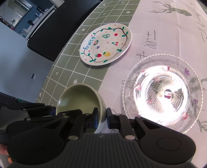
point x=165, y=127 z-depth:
6.1 centimeters
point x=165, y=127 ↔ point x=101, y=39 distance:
25.3 centimeters
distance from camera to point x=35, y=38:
27.1 centimeters
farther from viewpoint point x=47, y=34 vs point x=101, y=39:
point x=47, y=34
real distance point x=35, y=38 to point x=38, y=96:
22.8 centimeters
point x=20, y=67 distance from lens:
110.5 centimeters
